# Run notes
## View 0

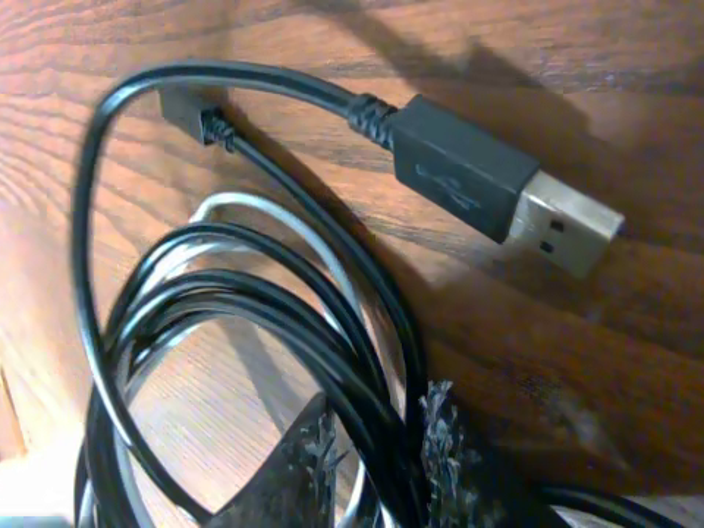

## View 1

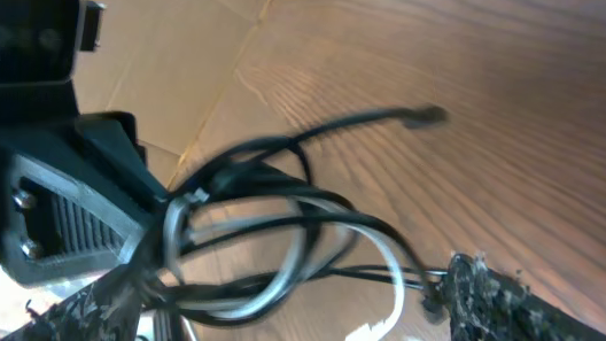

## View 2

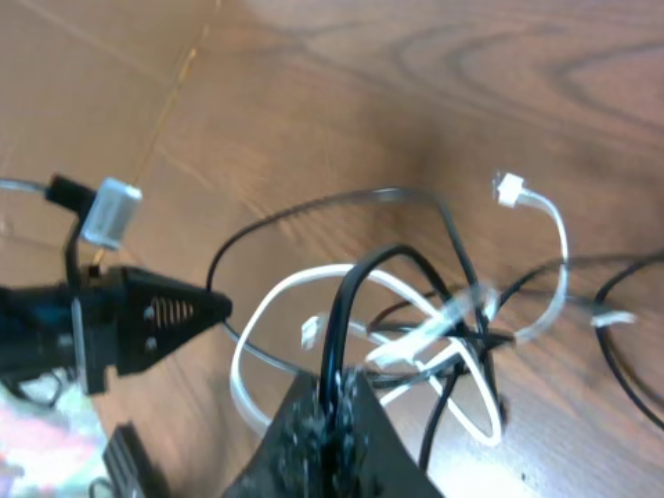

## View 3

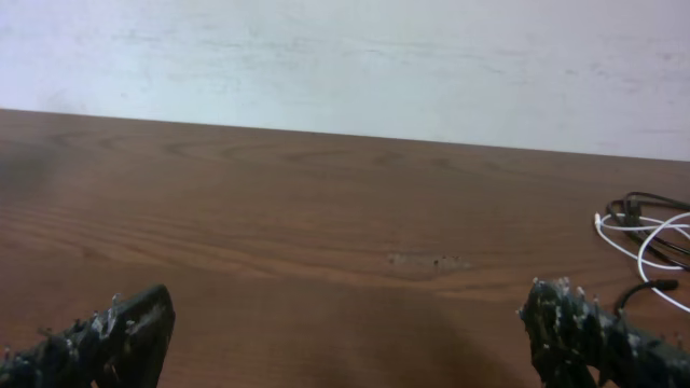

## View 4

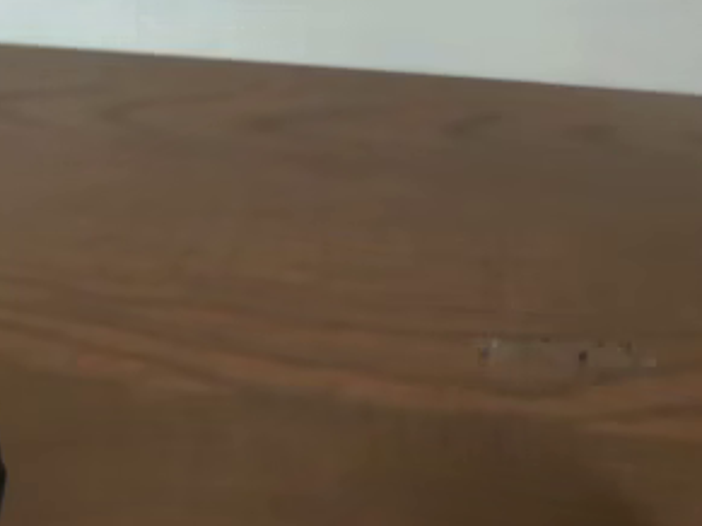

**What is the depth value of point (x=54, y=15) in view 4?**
Its depth is about 622 millimeters.

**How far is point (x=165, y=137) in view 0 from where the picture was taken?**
Around 157 millimeters.

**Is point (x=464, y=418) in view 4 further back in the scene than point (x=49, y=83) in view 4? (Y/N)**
N

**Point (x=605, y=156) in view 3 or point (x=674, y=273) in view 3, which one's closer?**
point (x=674, y=273) in view 3

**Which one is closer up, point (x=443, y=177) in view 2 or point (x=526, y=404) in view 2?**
Point (x=526, y=404) in view 2, it seems.

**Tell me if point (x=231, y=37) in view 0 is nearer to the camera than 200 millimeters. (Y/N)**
Y

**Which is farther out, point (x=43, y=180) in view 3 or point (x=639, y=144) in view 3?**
Point (x=639, y=144) in view 3 is further away.

